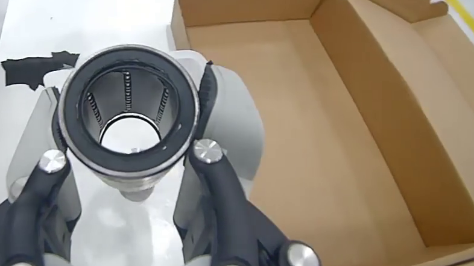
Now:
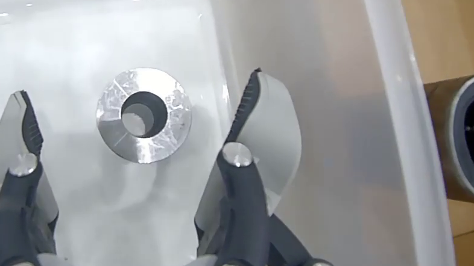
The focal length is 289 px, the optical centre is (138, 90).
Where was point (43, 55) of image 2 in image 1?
hidden
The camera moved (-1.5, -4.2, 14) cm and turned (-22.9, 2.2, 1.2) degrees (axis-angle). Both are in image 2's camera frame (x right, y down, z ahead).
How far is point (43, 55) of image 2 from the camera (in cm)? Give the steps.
In image 1: hidden, so can't triangulate
Estimated depth ≈ 16.8 cm
